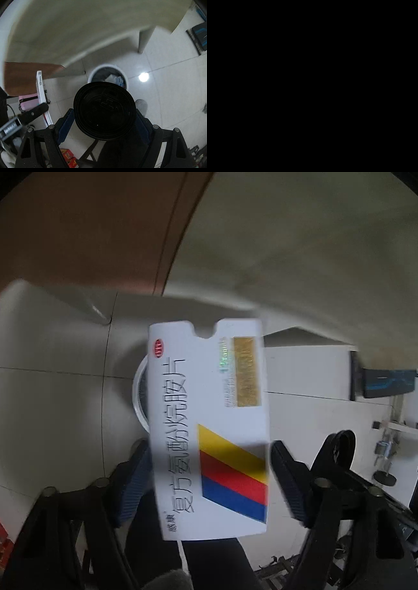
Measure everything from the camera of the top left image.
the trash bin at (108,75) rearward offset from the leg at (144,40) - 27.1 cm.
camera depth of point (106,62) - 73.4 cm.
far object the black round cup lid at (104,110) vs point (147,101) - Point (147,101).
